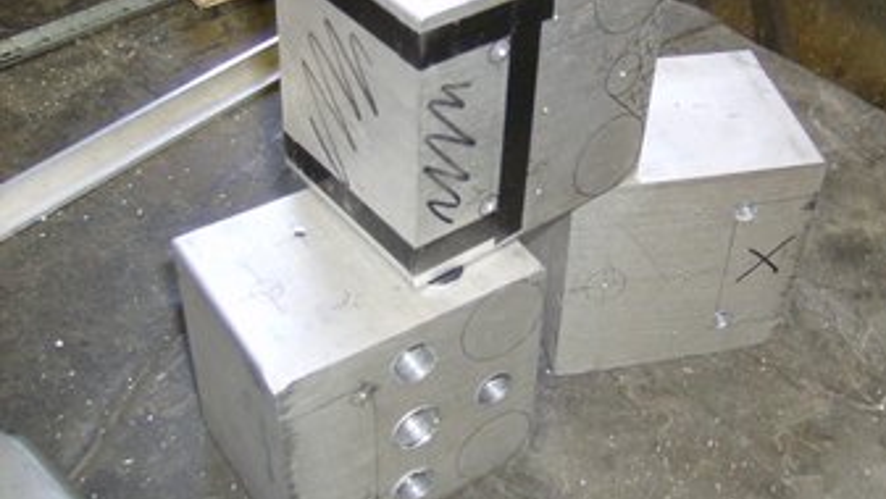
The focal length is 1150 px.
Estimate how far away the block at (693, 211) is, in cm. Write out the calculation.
Endpoints: (675, 55), (675, 358)
Real span ≈ 17.9 cm
Span in pixels = 358 - 55 = 303 px
Distance = focal length * real span / span in pixels = 1150 * 17.9 / 303 = 67.9 cm
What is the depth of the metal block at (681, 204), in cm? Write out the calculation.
Endpoints: (673, 55), (670, 359)
Real span ≈ 18.0 cm
Span in pixels = sqrt((673 - 670)^2 + (359 - 55)^2) = 304 px
Distance = focal length * real span / span in pixels = 1150 * 18.0 / 304 = 68.1 cm
